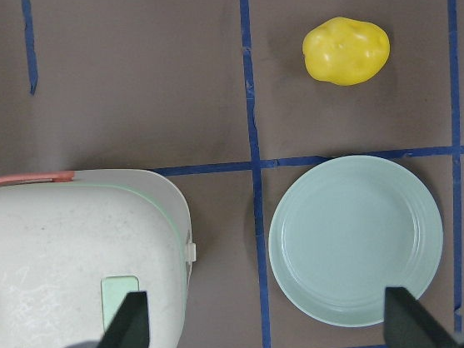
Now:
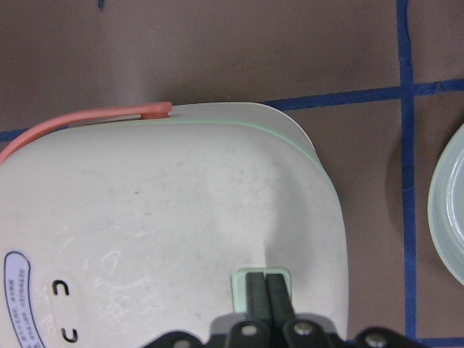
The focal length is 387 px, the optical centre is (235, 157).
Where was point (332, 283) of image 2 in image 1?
[165, 286]
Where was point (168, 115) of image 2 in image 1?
[72, 179]
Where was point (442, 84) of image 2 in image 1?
[279, 161]
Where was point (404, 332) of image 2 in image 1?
out of view
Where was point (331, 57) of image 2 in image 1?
[203, 139]
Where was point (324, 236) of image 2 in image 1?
[160, 256]
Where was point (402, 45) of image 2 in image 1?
[251, 133]
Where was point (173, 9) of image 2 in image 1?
[89, 99]
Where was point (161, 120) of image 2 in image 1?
[64, 183]
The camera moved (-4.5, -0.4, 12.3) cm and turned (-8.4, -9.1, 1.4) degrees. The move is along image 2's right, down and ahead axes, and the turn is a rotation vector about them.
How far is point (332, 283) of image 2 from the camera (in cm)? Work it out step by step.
Same point in image 1: (165, 286)
Lens distortion: small
With the camera's turn undone = (165, 286) rotated by (8.4, 9.1, -1.4) degrees = (231, 225)
Parallax in x = 231 - 332 = -101 px
Pixels from centre = 231 - 235 = -4 px
Depth = (focal length · move right - pixels from centre · move ahead) / parallax = (387 · (-4.5) - (-4) · 12.3) / (-101) = (-1741.5 - (-49.2)) / (-101) = -1692.3 / (-101) = 16.8 cm
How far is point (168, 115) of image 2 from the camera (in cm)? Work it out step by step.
Same point in image 1: (72, 179)
Lens distortion: small
With the camera's turn undone = (72, 179) rotated by (8.4, 9.1, -1.4) degrees = (140, 125)
Parallax in x = 140 - 168 = -28 px
Pixels from centre = 140 - 235 = -95 px
Depth = (focal length · move right - pixels from centre · move ahead) / parallax = (387 · (-4.5) - (-95) · 12.3) / (-28) = (-1741.5 - (-1168.5)) / (-28) = -573 / (-28) = 20.5 cm
